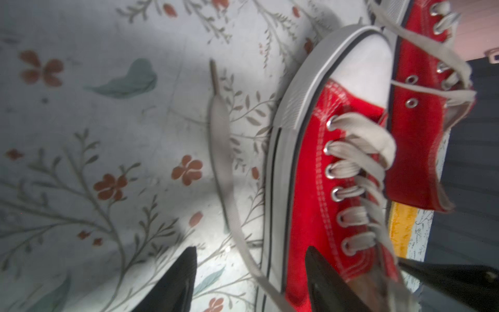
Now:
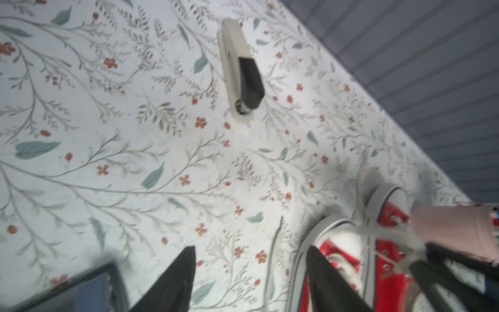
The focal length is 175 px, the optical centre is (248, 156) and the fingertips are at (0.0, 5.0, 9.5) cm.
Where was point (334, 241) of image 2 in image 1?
[345, 83]
